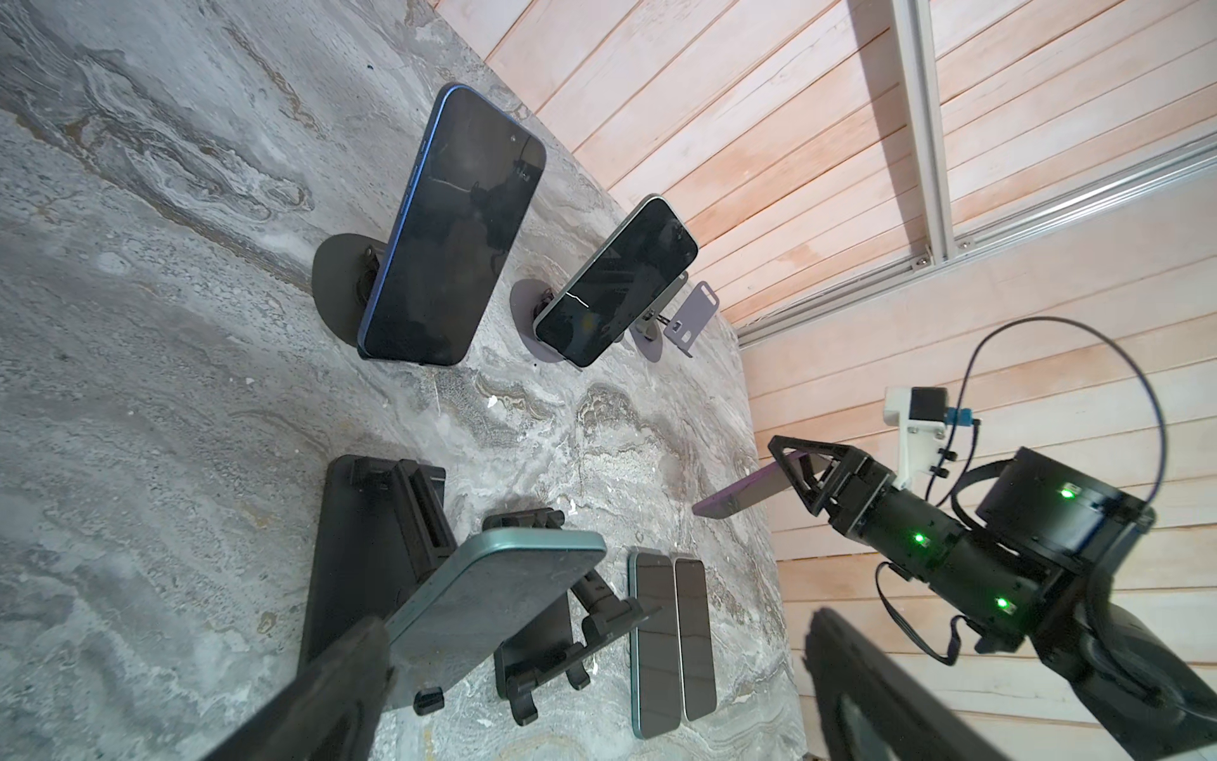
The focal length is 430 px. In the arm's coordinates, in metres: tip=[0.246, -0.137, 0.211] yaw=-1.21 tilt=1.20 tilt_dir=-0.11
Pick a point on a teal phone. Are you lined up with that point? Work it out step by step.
Teal phone: pixel (501, 592)
Spot straight below the gripper: (290, 639)
Gap right in the picture ≈ 0.030 m
Gap up in the picture ≈ 0.014 m
Picture right, in the arm's axes = (cos(yaw), sin(yaw)) = (cos(-1.21), sin(-1.21)) = (0.353, -0.936)
Picture up, in the arm's axes = (-sin(yaw), cos(yaw)) = (0.936, 0.353)
Move = gap right × picture right + gap up × picture up = 0.030 × (0.353, -0.936) + 0.014 × (0.936, 0.353) = (0.024, -0.023) m
Target = tip + move = (0.246, -0.137) + (0.024, -0.023) = (0.270, -0.160) m
Distance to move = √(0.024² + (-0.023)²) = 0.033 m
Lined up (within 0.02 m)? 0.033 ≥ 0.02, so no
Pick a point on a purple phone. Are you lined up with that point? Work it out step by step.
Purple phone: pixel (750, 491)
Spot straight below the gripper: (290, 639)
Gap right in the picture ≈ 0.361 m
Gap up in the picture ≈ 0.131 m
Picture right, in the arm's axes = (cos(yaw), sin(yaw)) = (cos(-1.21), sin(-1.21)) = (0.353, -0.936)
Picture up, in the arm's axes = (-sin(yaw), cos(yaw)) = (0.936, 0.353)
Move = gap right × picture right + gap up × picture up = 0.361 × (0.353, -0.936) + 0.131 × (0.936, 0.353) = (0.250, -0.292) m
Target = tip + move = (0.246, -0.137) + (0.250, -0.292) = (0.496, -0.429) m
Distance to move = √(0.250² + (-0.292)²) = 0.384 m
Lined up (within 0.02 m)? 0.384 ≥ 0.02, so no
